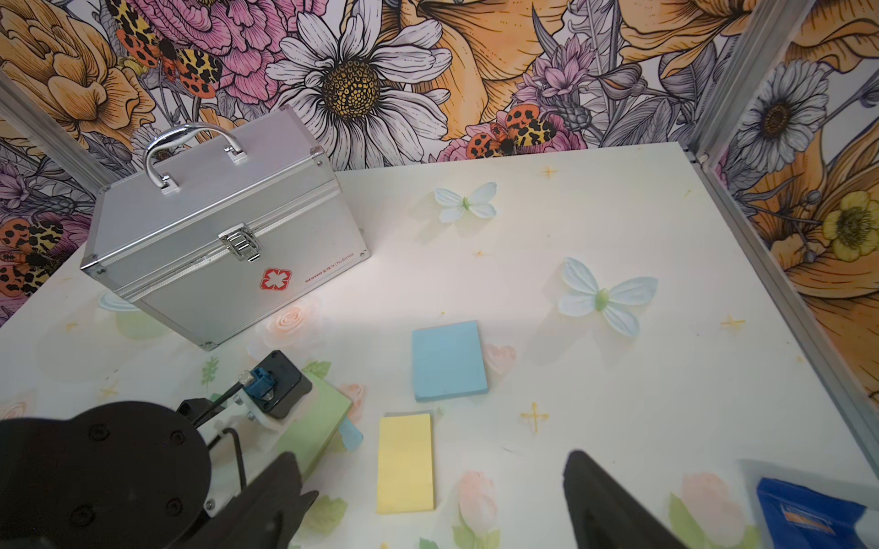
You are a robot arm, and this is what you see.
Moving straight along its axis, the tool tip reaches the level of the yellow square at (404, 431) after 15.5 cm.
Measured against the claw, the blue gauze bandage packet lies right.
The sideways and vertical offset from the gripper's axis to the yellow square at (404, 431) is 2.9 cm to the left and 17.4 cm down.
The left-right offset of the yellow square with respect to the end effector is 2.9 cm to the left.
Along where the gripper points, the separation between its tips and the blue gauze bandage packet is 7.7 cm.
